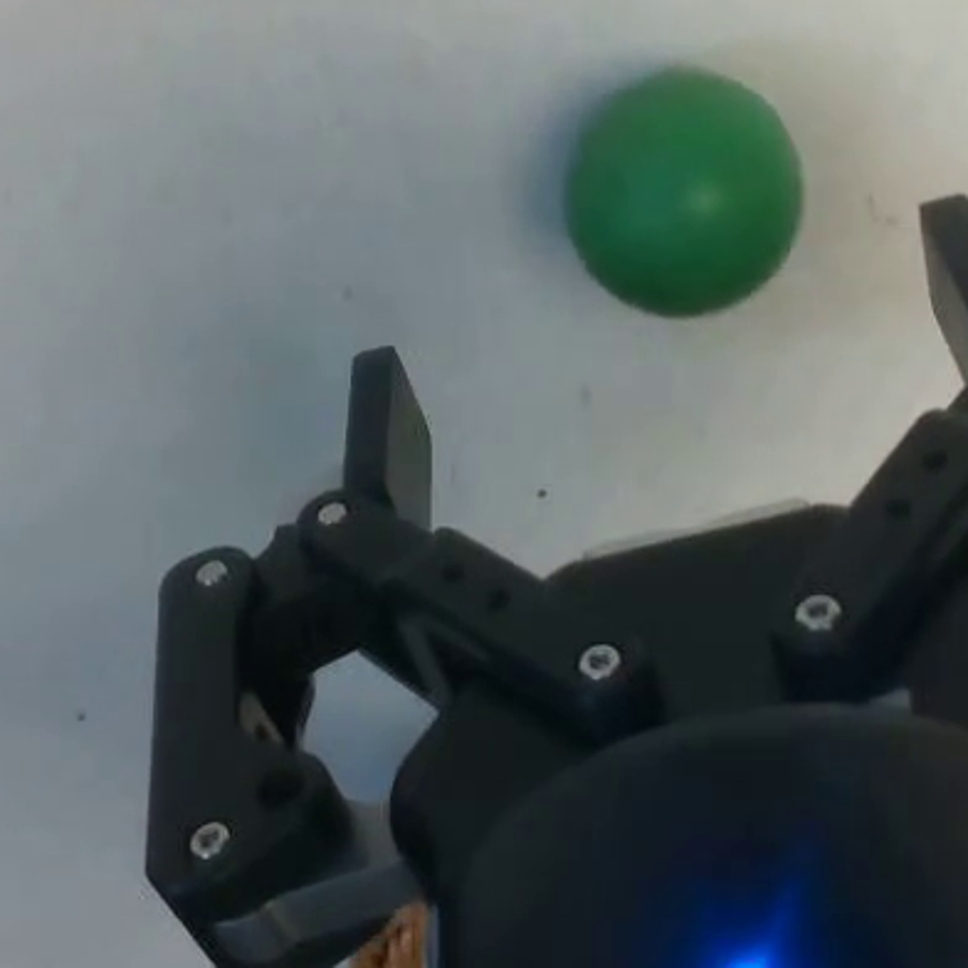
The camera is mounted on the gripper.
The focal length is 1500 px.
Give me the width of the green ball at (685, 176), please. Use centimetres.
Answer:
Best guess: 4.0 centimetres.
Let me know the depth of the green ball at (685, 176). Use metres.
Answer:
It's 0.251 metres away.
